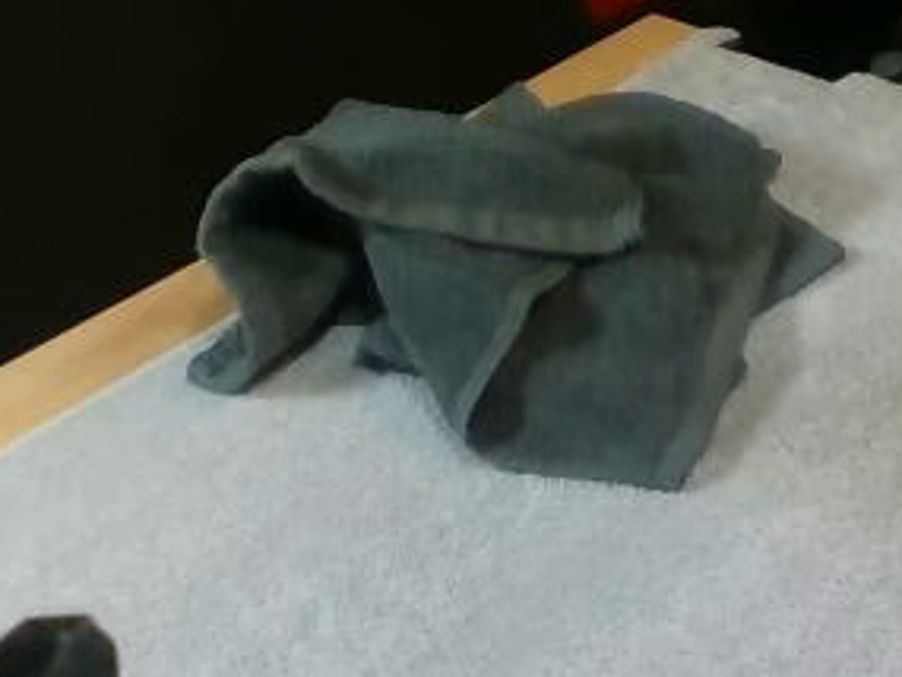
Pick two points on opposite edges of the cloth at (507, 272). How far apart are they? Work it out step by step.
Actual size: about 21.7 cm
Edge pixels: (200, 232), (764, 306)
Size in pixels = sqrt((764 - 200)^2 + (306 - 232)^2) = 569 px
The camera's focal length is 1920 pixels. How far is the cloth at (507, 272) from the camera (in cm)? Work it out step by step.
Distance = focal length * actual size / size in pixels = 1920 * 21.7 / 569 = 73.2 cm
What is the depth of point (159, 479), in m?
0.697
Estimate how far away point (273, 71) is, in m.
1.450
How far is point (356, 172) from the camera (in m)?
0.752
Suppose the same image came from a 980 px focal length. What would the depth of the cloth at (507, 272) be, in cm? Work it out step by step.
Distance = focal length * actual size / size in pixels = 980 * 21.7 / 569 = 37.4 cm
